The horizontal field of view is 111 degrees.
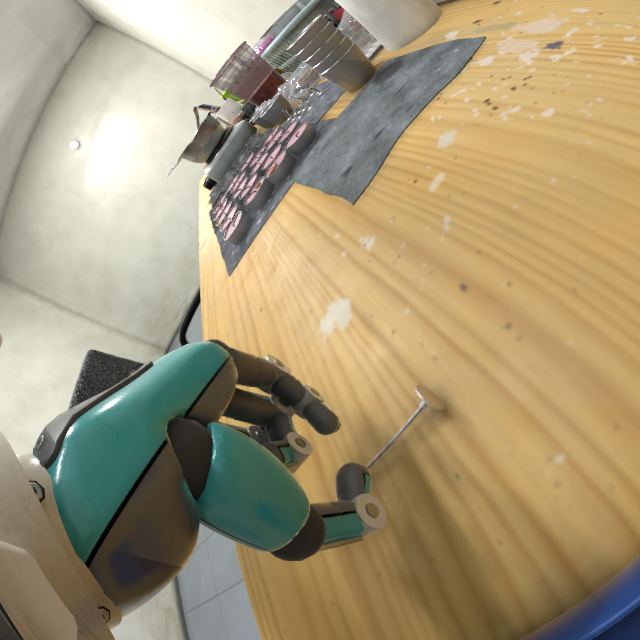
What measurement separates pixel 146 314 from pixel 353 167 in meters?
3.772

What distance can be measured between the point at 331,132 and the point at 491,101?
18.0 centimetres

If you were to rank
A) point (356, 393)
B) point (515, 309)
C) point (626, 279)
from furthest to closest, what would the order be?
point (356, 393) > point (515, 309) > point (626, 279)

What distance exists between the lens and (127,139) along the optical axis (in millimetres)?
2425

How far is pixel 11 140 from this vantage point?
1.673m

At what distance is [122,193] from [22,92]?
146.0 centimetres

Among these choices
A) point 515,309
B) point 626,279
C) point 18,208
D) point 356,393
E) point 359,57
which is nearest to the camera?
point 626,279

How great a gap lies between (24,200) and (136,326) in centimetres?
195.3

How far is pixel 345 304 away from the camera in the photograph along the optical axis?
0.171m

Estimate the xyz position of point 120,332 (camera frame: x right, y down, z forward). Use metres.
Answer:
(-2.339, 0.147, 3.406)

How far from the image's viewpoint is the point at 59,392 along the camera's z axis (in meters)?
2.210

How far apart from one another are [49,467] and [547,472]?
0.111 meters

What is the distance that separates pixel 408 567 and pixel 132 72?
3.545 metres

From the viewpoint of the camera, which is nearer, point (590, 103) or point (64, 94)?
point (590, 103)

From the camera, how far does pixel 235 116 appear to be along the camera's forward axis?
0.928 m

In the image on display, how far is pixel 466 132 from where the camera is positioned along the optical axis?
0.146 meters

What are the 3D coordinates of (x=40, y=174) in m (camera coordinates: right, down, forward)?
(-2.741, -1.427, 2.209)

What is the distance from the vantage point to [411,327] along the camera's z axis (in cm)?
13.1

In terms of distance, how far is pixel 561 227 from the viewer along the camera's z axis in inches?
3.61

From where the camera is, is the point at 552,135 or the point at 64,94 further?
the point at 64,94

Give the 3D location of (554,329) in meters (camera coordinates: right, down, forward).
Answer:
(0.072, 0.003, 0.084)

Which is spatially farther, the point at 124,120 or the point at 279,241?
the point at 124,120

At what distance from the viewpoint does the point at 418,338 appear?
0.415 ft
